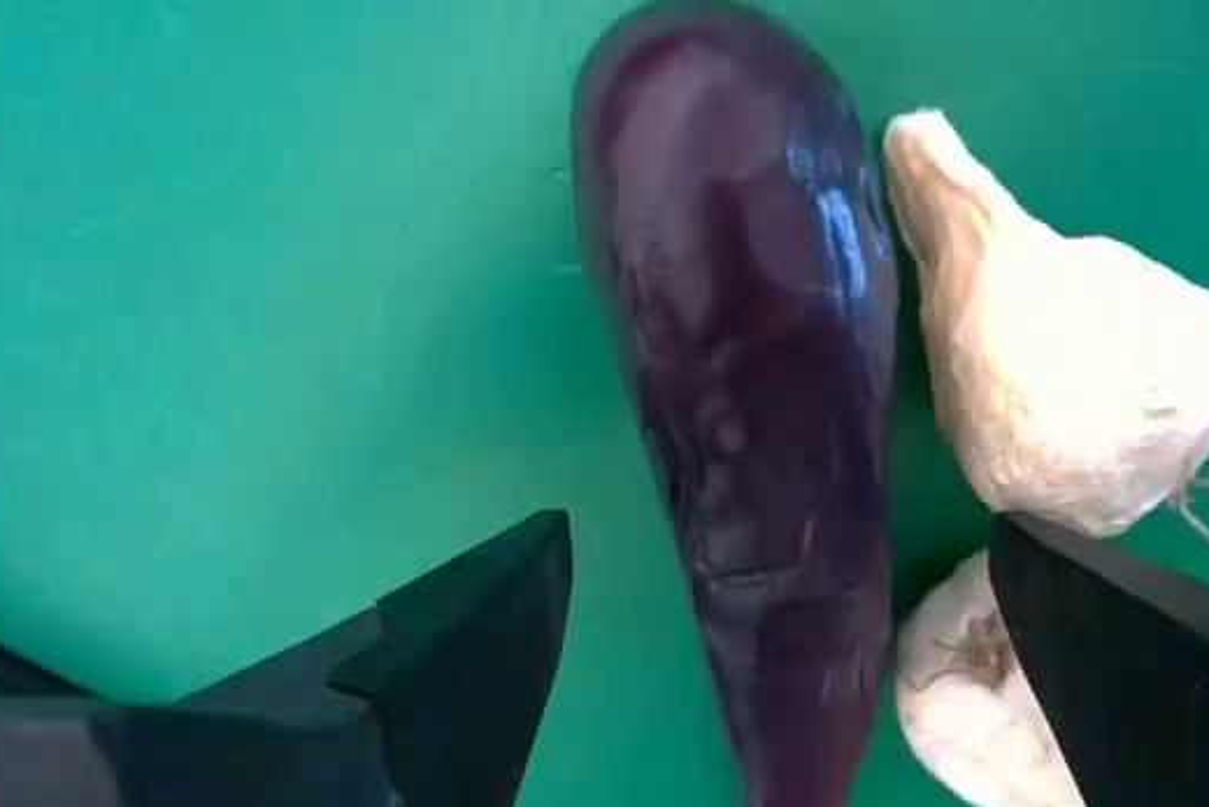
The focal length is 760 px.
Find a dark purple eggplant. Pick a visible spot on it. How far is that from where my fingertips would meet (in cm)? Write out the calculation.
Where the fingertips would meet: pixel (787, 557), depth ≈ 11.0 cm
Dark purple eggplant: pixel (747, 443), depth ≈ 9.6 cm
Ahead = object depth − fingertip depth = 9.6 − 11.0 = -1.4 cm
Right of the fingertips ≈ -0.6 cm
Down from the fingertips ≈ -1.7 cm
Straight-line distance = √(ahead² + right² + down²) = √((-1.4)² + (-0.6)² + (-1.7)²) = 2.3 cm
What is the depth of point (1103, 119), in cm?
11.7
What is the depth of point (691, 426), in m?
0.096
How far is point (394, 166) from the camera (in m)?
0.119
